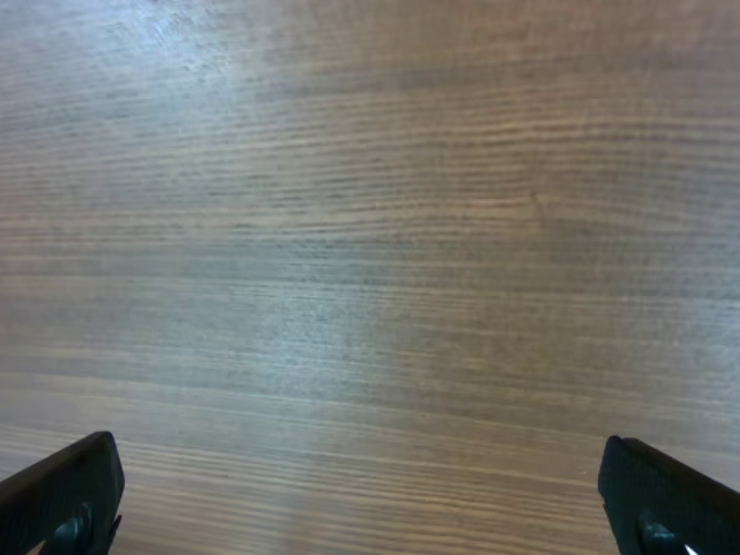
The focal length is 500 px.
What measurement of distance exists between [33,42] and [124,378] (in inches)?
6.42

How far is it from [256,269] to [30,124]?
0.107 m

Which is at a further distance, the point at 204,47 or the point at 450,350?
the point at 450,350

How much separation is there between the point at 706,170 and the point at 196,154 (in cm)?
17.0

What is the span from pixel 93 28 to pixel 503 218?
15.7 cm

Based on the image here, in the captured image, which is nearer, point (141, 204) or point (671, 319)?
point (671, 319)

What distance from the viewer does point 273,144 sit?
177 millimetres

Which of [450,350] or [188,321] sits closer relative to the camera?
[450,350]

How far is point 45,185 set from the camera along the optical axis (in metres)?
0.213

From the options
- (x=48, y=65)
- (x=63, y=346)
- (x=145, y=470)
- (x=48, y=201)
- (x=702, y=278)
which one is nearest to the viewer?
(x=702, y=278)

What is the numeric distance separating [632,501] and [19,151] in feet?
0.804

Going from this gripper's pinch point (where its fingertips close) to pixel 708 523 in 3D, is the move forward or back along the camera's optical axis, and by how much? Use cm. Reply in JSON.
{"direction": "back", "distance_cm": 2.8}

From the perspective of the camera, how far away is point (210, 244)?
0.676 feet

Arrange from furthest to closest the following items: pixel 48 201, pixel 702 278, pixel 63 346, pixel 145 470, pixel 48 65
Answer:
pixel 145 470 > pixel 63 346 > pixel 48 201 > pixel 48 65 > pixel 702 278

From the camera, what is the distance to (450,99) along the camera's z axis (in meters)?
0.155

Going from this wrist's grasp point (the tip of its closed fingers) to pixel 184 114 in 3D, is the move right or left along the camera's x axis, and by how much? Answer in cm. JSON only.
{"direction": "left", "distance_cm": 6.7}

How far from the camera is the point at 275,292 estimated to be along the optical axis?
0.210m

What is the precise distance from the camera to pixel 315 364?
225 mm

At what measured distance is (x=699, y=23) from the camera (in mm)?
129

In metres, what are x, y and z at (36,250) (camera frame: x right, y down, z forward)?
(-0.157, -0.013, 0.234)

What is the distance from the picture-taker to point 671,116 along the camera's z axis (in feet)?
0.463

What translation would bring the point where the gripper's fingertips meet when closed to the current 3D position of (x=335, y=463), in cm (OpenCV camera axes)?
(-1.8, 6.0, 16.0)

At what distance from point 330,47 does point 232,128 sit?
47mm

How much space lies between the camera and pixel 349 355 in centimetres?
21.7

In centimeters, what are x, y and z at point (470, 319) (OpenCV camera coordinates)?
(3.9, 1.6, 19.2)

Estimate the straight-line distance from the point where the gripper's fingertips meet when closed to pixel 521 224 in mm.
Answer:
104

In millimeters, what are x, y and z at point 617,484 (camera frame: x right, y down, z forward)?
(45, 38, 90)
